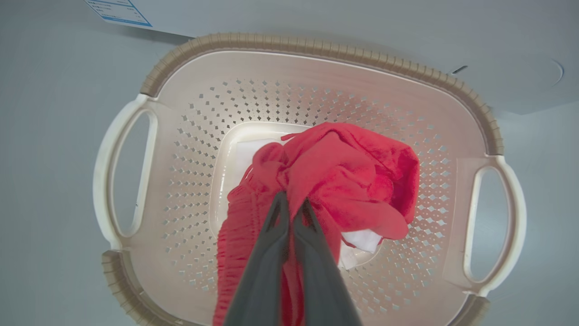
What is the true 3D distance from the spot at (167, 18) to the spot at (220, 204)? Give it in mm. Tell me briefly.
Answer:
Around 207 millimeters.
Give me the range from the camera to the spot at (167, 18). Give it in mm. Tell me briefly.
Answer:
Estimated at 224 millimeters.
Work out how far the spot at (218, 190) is from the spot at (362, 109). Give it in mm. Tell me briefly.
Answer:
Around 177 millimeters, point to point.
Can you tell how far the spot at (218, 190) is from the camera? Give it in mm. Answer in a sentence.
Answer:
Its depth is about 251 millimeters.
If I'm looking through this camera, how far away is the spot at (184, 305)? Give it in mm. Tell me briefly.
Answer:
Looks like 158 millimeters.
distance the spot at (184, 305) and the spot at (219, 131)
Give it in mm. Answer in a sentence.
Answer:
It's about 164 millimeters.
